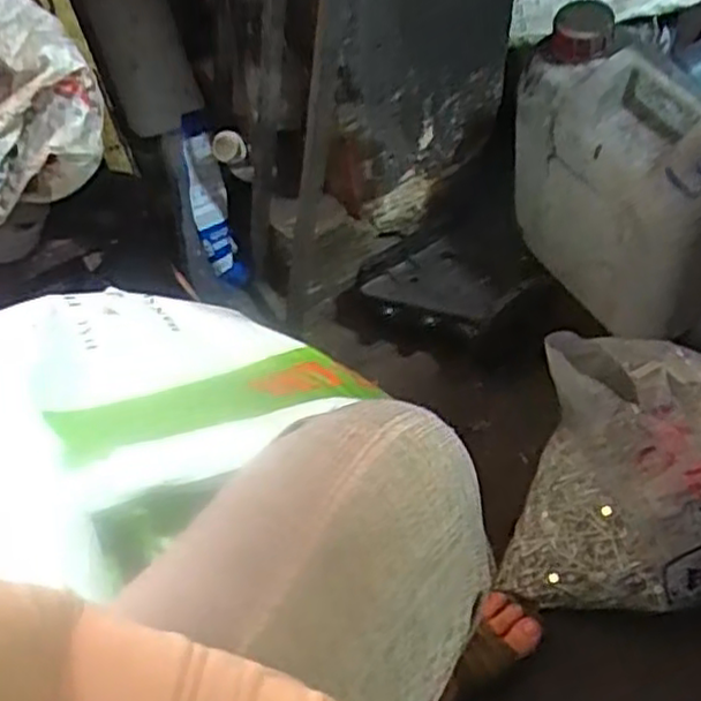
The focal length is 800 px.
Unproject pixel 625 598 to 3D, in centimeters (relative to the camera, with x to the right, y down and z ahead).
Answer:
(24.2, 21.8, 70.7)

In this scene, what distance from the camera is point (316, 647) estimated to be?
31.9 centimetres

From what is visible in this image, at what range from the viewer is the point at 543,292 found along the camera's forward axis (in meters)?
0.836

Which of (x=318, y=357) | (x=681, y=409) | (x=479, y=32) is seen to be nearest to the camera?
(x=681, y=409)

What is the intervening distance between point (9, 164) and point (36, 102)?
0.192ft

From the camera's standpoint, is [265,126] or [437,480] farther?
[265,126]

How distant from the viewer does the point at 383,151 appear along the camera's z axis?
33.29 inches

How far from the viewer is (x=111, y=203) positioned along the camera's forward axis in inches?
34.08

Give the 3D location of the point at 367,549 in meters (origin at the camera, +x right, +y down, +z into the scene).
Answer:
(0.007, 0.081, 0.329)

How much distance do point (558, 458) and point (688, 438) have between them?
18.5 cm

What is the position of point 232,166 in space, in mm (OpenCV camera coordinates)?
(-126, -197, 857)

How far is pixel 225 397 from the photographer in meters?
0.667

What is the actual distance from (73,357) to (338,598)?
36.3 cm

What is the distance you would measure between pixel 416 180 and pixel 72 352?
1.505ft

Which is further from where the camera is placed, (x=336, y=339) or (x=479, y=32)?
(x=336, y=339)

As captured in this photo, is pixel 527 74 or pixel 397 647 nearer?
pixel 397 647

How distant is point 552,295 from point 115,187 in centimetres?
47.6

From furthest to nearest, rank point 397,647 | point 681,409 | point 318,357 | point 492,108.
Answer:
point 492,108 → point 318,357 → point 681,409 → point 397,647

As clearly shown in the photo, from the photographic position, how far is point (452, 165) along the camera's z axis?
0.933 meters

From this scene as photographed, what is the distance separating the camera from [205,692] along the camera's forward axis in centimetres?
27.5

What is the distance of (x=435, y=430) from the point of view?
375mm

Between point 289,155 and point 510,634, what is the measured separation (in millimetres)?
536

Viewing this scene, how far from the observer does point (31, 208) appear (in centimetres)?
78.5
